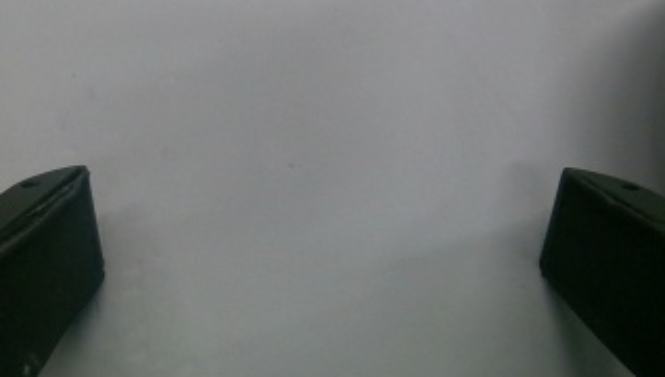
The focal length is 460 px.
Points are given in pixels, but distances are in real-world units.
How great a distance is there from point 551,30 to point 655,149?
4.8cm

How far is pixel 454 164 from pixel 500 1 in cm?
6.1

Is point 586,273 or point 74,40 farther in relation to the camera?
point 74,40

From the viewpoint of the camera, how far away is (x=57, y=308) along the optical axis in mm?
77

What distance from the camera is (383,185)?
0.13m

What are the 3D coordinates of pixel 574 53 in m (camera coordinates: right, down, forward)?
(0.076, -0.042, 0.149)

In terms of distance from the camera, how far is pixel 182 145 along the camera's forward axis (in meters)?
0.13

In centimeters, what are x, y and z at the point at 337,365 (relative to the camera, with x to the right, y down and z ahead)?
(0.1, 4.4, 11.4)

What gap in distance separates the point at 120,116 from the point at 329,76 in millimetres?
64

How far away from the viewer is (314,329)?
0.12 m

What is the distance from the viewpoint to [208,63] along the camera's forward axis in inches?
5.38

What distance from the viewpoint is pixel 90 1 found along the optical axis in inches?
5.51

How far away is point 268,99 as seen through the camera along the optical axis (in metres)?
0.14

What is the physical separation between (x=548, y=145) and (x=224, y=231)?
97 millimetres

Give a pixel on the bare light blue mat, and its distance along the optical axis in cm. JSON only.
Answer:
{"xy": [300, 97], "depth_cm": 13.6}

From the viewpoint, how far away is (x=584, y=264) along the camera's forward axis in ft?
0.29

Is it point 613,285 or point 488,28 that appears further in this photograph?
point 488,28
